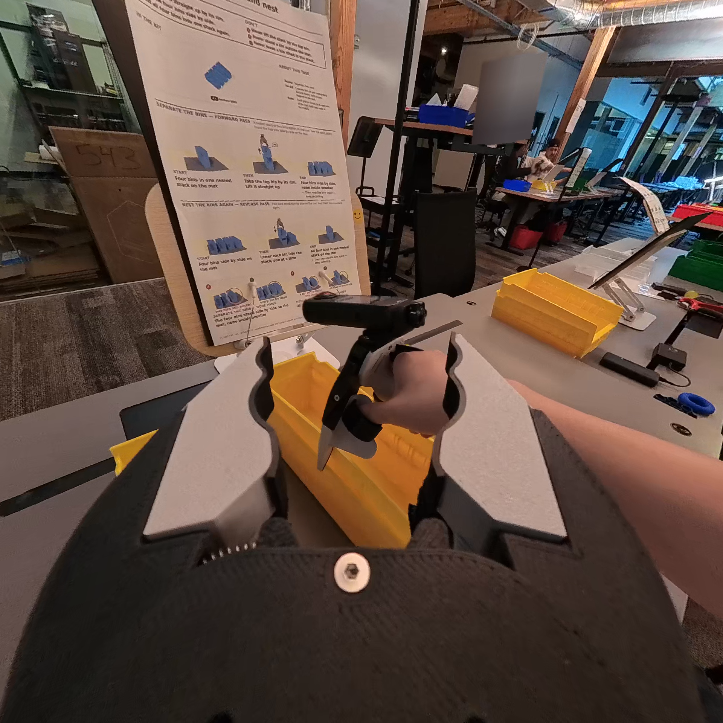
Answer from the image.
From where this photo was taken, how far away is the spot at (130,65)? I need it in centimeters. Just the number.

32.0

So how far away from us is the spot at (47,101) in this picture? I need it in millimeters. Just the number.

4210

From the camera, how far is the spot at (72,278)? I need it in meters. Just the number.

2.159

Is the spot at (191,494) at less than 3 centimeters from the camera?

no

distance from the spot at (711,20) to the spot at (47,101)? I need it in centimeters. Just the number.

890.7

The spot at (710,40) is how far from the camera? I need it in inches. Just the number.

156.8

